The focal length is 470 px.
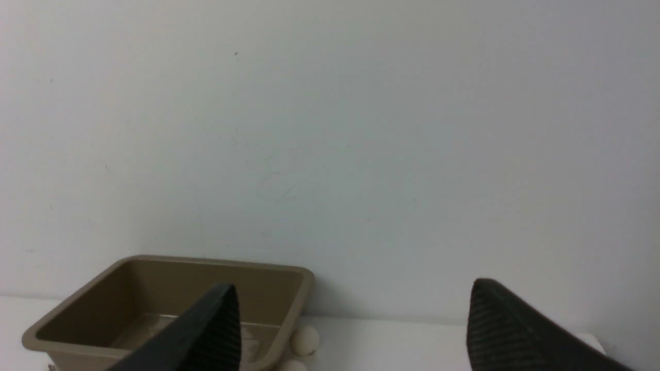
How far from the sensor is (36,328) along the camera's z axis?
0.552m

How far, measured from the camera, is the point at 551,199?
643 millimetres

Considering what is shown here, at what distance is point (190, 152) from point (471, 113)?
39.0 centimetres

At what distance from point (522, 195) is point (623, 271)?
0.188 metres

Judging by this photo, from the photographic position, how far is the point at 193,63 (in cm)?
61.9

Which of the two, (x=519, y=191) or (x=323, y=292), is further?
(x=323, y=292)

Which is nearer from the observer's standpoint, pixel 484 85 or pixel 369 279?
pixel 484 85

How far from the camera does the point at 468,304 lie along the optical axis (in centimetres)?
71.0

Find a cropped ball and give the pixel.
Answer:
(292,365)

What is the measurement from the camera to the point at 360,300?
2.385 feet

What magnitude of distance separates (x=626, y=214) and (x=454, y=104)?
28.3 cm

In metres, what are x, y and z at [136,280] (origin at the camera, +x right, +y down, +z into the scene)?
(-0.313, 0.134, 0.724)

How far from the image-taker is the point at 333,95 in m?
0.617

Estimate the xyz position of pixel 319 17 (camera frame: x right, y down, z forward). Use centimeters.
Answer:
(-2.5, -22.0, 58.4)

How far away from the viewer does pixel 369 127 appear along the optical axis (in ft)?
2.063

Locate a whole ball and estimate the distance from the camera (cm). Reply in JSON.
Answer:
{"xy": [304, 341], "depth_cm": 64.3}

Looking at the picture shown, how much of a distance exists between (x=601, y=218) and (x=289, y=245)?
442 mm

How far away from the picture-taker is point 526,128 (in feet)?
2.006

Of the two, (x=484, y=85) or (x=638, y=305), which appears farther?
(x=638, y=305)
